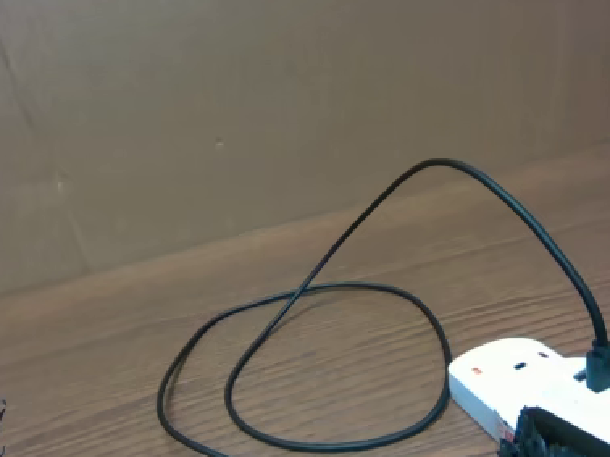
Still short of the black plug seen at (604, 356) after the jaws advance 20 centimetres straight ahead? No
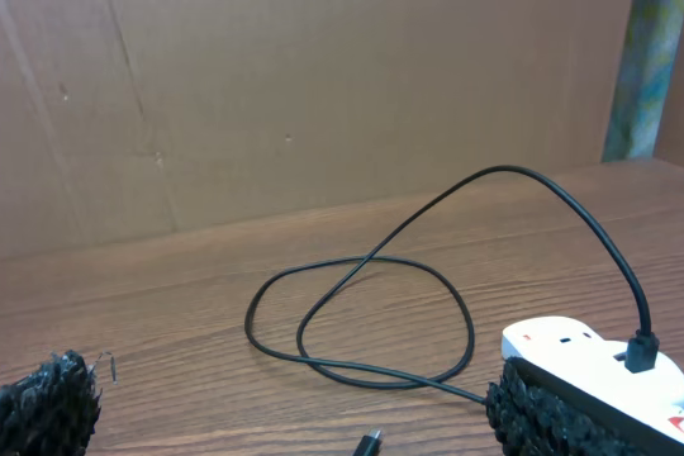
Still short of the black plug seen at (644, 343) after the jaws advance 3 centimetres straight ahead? Yes
